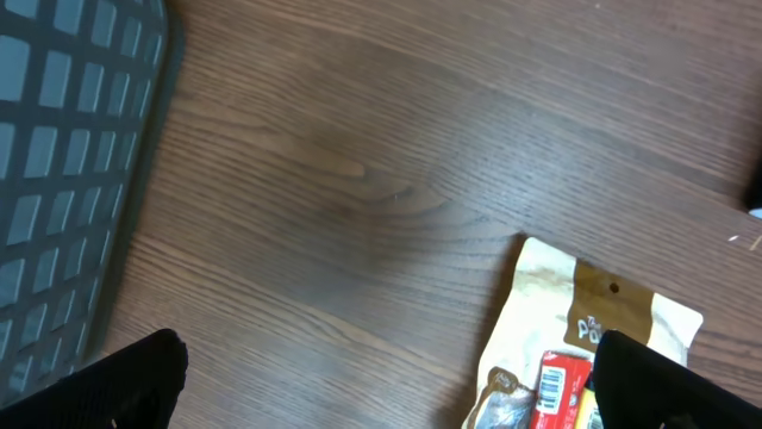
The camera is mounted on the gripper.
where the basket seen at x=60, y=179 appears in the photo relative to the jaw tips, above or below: above
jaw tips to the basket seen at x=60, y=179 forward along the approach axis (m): 0.127
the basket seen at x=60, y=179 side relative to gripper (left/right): left
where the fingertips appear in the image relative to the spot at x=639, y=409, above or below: above
